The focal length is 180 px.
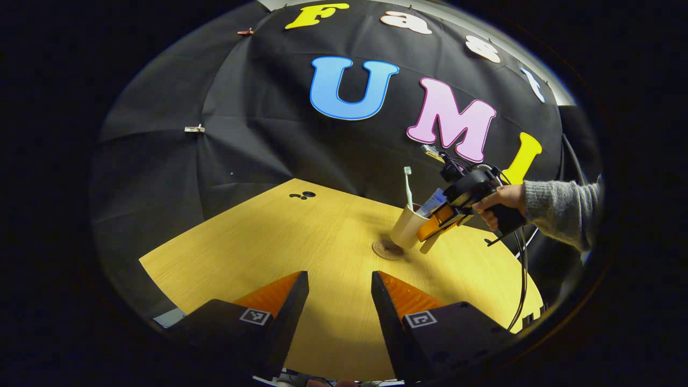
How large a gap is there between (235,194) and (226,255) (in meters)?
0.51

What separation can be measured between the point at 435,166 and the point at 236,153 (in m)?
0.84

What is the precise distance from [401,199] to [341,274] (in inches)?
20.47

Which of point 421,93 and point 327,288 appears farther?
point 421,93

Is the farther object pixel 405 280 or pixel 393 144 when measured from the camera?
pixel 393 144

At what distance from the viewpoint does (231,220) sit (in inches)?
15.10

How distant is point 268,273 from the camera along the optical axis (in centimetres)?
26.5

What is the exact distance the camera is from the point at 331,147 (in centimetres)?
67.4

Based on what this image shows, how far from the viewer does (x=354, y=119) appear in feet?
1.92

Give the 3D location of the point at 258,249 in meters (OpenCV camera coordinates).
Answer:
(-0.181, 0.126, 0.318)

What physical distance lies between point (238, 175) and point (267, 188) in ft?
0.52

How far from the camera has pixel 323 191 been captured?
750 millimetres

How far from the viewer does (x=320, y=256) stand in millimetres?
352

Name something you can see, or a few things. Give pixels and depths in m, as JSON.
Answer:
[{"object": "table", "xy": [301, 242], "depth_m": 0.383}, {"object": "coaster", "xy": [386, 250], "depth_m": 0.421}]

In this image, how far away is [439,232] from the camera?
0.33 metres

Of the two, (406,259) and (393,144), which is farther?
(393,144)

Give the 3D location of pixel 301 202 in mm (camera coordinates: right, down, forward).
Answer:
(-149, 19, 593)

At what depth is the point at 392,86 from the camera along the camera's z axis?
19.47 inches
